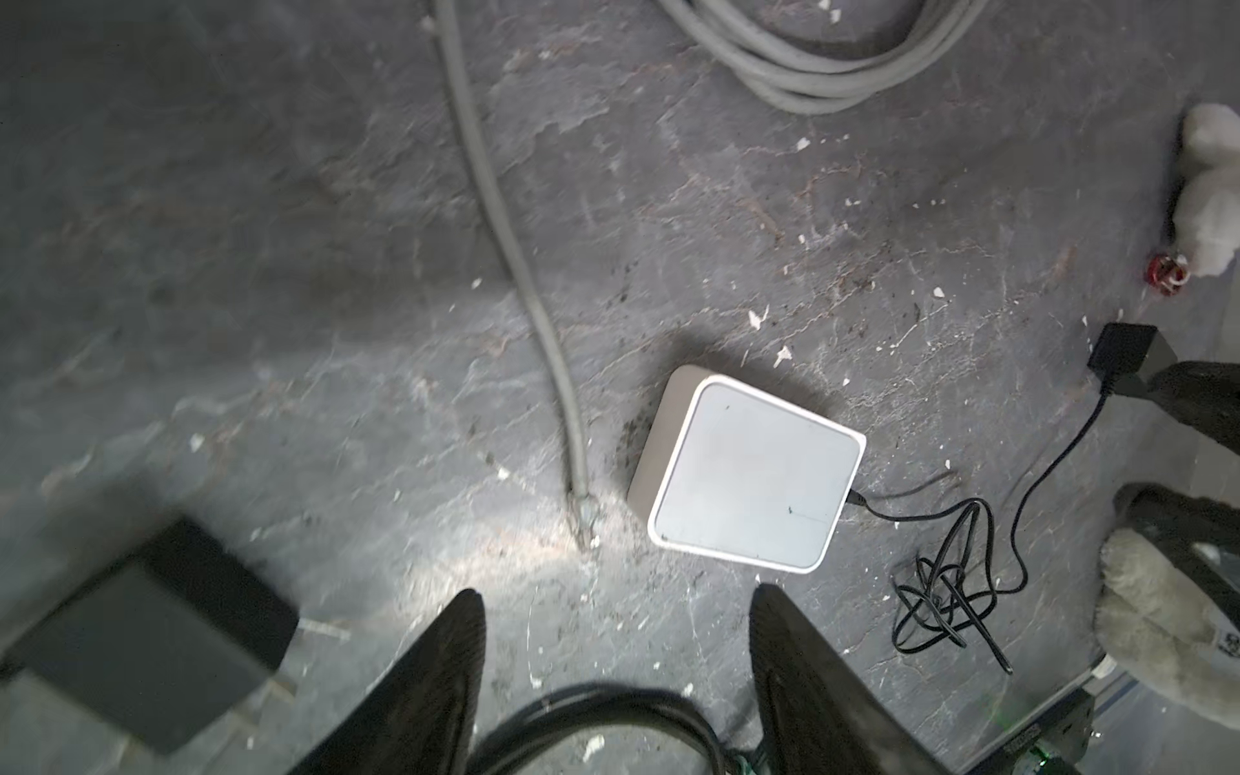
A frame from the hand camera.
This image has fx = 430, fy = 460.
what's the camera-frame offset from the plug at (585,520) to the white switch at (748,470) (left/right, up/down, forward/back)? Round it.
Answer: Right by 0.07 m / up by 0.02 m / back by 0.00 m.
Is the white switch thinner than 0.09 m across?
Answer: Yes.
